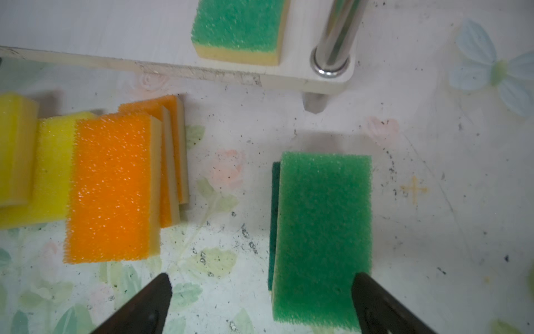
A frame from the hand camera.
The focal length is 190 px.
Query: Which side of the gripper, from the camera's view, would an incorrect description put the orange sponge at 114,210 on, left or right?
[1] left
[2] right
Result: [2]
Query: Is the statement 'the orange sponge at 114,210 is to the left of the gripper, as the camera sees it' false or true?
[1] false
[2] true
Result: [2]
